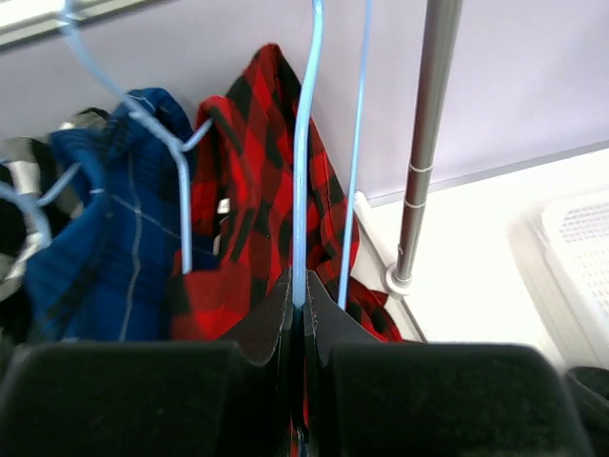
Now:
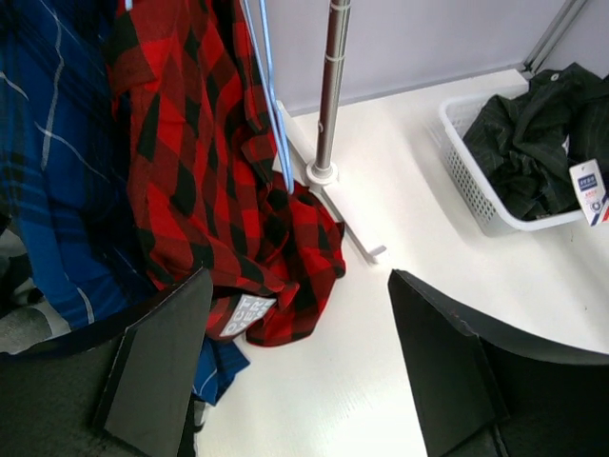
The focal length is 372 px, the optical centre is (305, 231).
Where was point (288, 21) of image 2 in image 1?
[371, 127]
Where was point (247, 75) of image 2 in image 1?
[324, 201]
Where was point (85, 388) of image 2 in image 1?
on the gripper
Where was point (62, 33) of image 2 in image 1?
[142, 227]
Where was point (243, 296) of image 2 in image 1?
out of view
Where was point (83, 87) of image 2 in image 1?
[157, 277]
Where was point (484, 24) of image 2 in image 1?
out of view
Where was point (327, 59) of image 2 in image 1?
[407, 205]
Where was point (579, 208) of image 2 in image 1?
out of view
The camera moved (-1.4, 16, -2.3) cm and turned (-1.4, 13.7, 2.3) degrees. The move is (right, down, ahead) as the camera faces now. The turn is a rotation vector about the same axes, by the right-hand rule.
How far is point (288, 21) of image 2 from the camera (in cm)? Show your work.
In image 1: (371, 127)
Lens distortion: small
Without the rotation = (371, 127) rotated by (1.4, -13.7, -2.3) degrees = (277, 118)
Disparity in y = 118 − 21 = 97 px
Pixels from centre = 118 − 231 = -113 px
Depth = (focal length × move down − pixels from centre × move ahead) / disparity = (372 × 16 − (-113) × (-2.3)) / 97 = (5952 − 259.9) / 97 = 5692.1 / 97 = 58.7 cm
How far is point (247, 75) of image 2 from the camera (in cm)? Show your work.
In image 1: (324, 201)
Lens distortion: small
Without the rotation = (324, 201) rotated by (1.4, -13.7, -2.3) degrees = (233, 192)
Disparity in y = 192 − 75 = 117 px
Pixels from centre = 192 − 231 = -39 px
Depth = (focal length × move down − pixels from centre × move ahead) / disparity = (372 × 16 − (-39) × (-2.3)) / 117 = (5952 − 89.7) / 117 = 5862.3 / 117 = 50.1 cm
